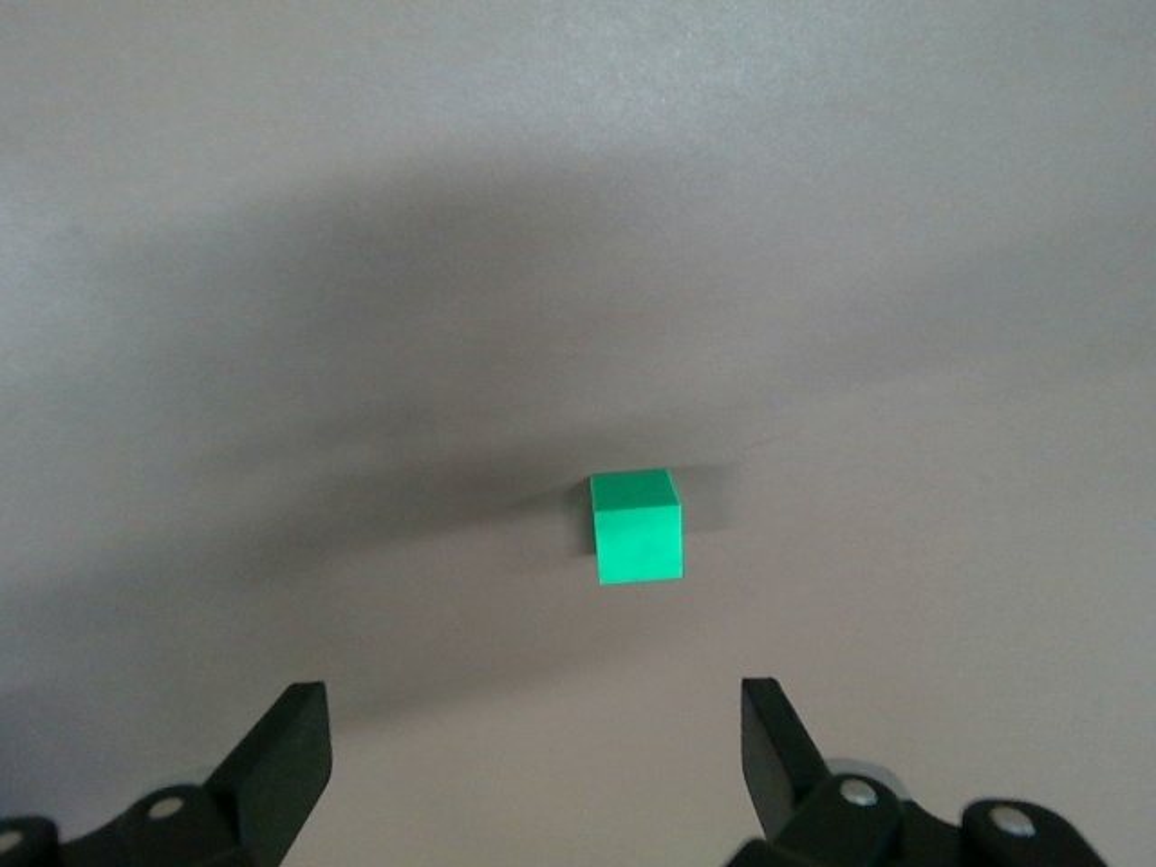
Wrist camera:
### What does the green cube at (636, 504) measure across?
around 0.036 m

